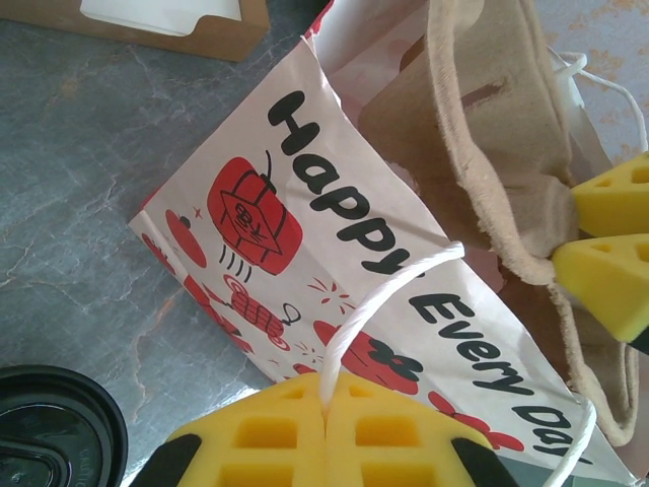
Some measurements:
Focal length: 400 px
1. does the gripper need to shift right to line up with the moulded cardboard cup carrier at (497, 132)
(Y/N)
Y
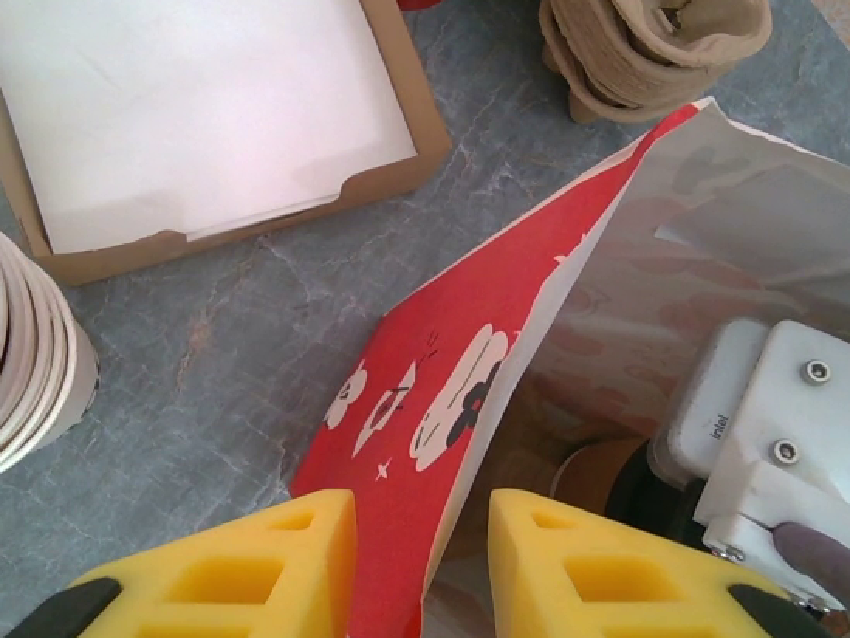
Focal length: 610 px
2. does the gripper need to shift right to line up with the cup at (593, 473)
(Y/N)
Y
